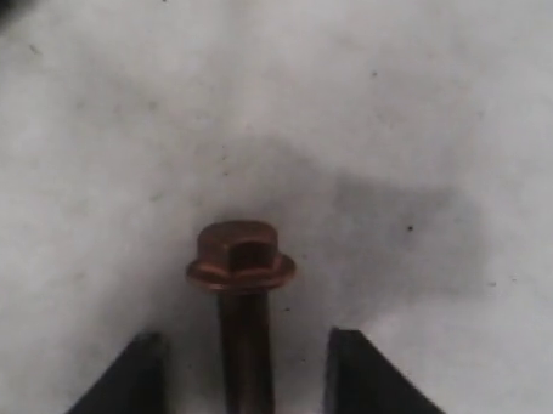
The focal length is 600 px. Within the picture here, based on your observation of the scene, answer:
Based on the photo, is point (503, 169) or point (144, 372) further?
point (503, 169)

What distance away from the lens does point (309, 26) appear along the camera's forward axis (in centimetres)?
12.5

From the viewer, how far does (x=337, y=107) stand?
12.9 centimetres

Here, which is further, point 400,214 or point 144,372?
point 400,214

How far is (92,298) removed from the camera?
12.2 cm

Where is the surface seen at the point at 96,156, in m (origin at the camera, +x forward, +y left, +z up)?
(0.119, 0.036, 0.010)

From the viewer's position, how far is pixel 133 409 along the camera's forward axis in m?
0.086

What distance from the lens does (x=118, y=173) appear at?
0.120 m

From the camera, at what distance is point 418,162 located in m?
0.135

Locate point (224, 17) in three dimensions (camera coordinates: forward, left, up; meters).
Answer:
(0.121, 0.011, 0.038)

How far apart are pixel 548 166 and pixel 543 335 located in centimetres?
4.0

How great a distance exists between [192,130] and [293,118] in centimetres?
2.1

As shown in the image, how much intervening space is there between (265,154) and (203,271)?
0.029 m

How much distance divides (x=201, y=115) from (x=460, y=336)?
0.079 meters

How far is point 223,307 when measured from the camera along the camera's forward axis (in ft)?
0.393

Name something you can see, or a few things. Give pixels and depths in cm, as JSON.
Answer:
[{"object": "tabletop", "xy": [401, 86], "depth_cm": 13.1}, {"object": "bolt", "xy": [244, 307], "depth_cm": 11.8}]

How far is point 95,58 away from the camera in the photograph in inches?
4.57
